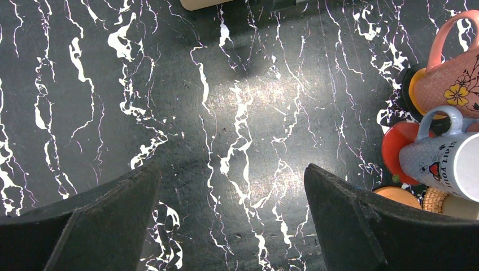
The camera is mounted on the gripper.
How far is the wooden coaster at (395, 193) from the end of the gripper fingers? 10.8 inches
